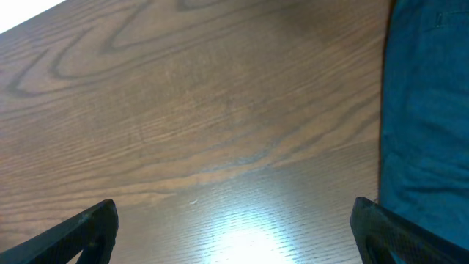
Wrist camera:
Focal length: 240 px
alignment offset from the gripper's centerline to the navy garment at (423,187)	0.212 m right; 0.095 m down
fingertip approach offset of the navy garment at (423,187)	0.142 m
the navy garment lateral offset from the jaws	0.212 m right
